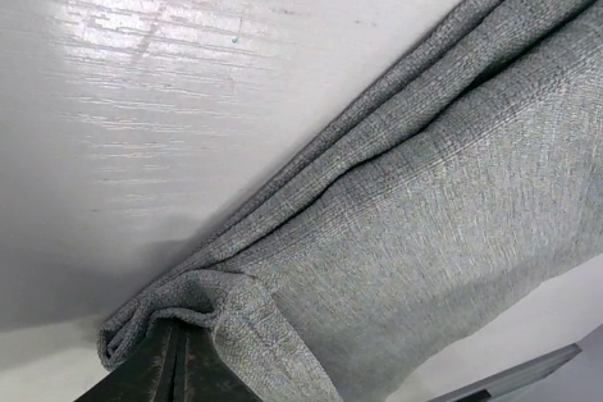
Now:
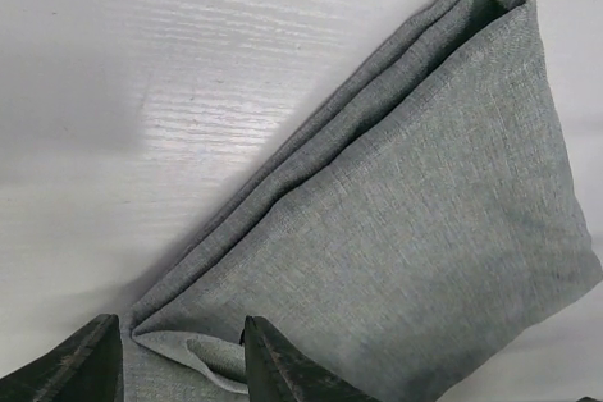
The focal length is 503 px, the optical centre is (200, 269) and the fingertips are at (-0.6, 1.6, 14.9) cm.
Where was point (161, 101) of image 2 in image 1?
[185, 43]
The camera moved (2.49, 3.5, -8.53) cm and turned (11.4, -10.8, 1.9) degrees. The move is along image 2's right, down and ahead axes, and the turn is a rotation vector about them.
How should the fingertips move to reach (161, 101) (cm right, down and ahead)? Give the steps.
Same point in image 1: (185, 43)
Lens distortion: small
With the camera's turn undone = (185, 43) rotated by (-11.4, 10.8, -1.9) degrees = (273, 152)
Disparity in x = 273 - 161 = 112 px
Pixels from centre = 273 - 200 = 73 px
Depth = (focal length * move right - pixels from centre * move ahead) / disparity = (503 * 2.49 - 73 * (-8.53)) / 112 = (1252.47 - (-622.69)) / 112 = 1875.16 / 112 = 16.7 cm
Right of the camera = (x - centre x) * depth / focal length = (161 - 200) * 16.7 / 503 = -1.3 cm
Down from the camera = (y - centre y) * depth / focal length = (101 - 269) * 16.7 / 503 = -5.6 cm
From the fingertips = (right, down, depth) - fingertips = (-1.3, -5.6, 16.7) - (-0.6, 1.6, 14.9) = (-0.7, -7.2, 1.8) cm
Between the fingers? no
